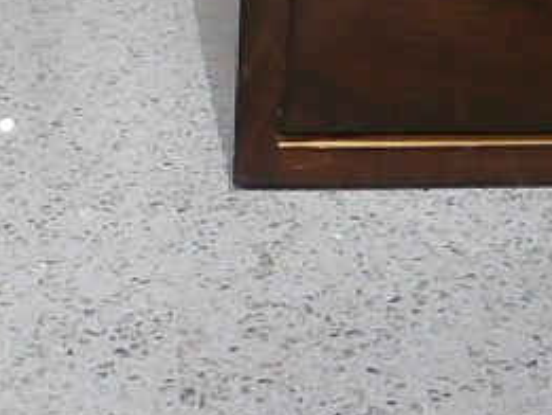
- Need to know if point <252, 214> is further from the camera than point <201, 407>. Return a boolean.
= true
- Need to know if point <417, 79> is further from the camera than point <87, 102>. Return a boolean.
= false
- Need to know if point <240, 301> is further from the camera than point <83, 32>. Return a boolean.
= false
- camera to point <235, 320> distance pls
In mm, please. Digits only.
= 230
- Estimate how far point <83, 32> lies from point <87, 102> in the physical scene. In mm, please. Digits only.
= 59
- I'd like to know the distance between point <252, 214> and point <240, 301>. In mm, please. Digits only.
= 39
